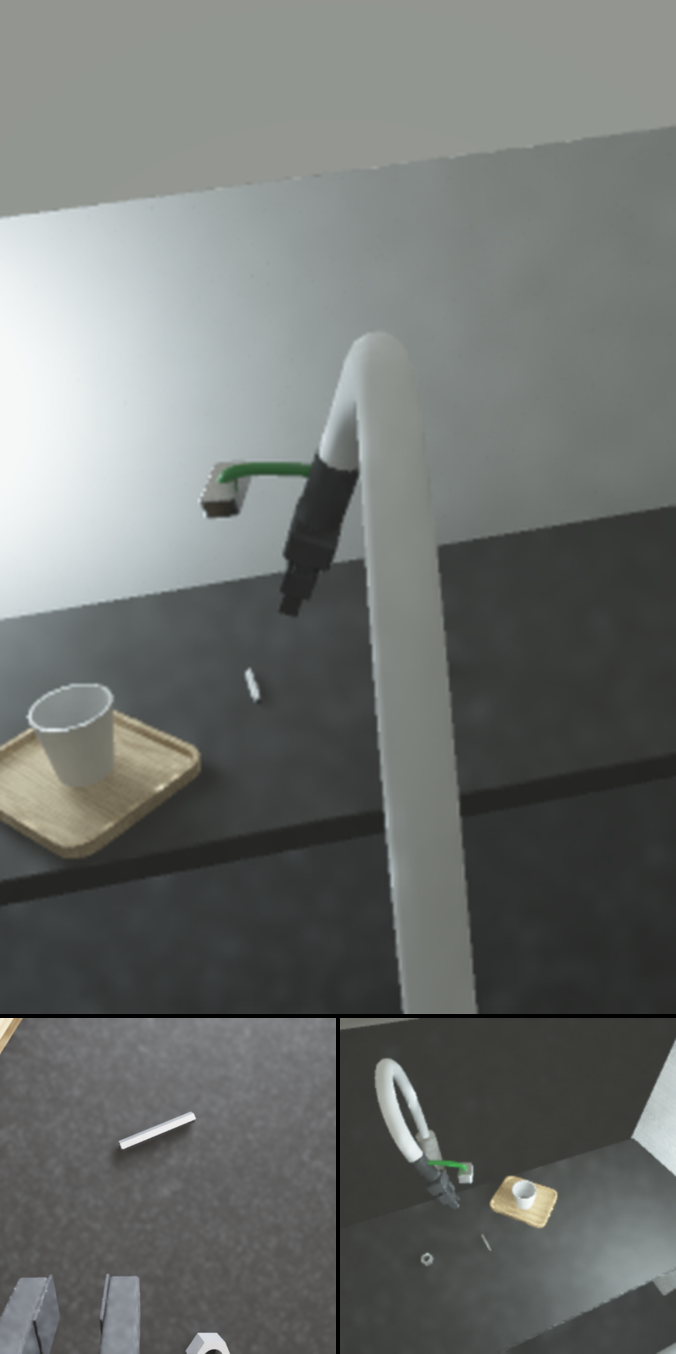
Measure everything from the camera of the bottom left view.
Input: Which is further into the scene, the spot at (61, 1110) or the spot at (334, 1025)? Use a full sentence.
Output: Comparing the spot at (61, 1110) with the spot at (334, 1025), the object at greater depth is the spot at (334, 1025).
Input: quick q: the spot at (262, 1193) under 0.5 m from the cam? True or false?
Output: True.
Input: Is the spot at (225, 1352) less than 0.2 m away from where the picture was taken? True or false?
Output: False.
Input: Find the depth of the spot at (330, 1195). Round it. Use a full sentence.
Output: The estimated depth of the spot at (330, 1195) from the camera is 0.33 m.
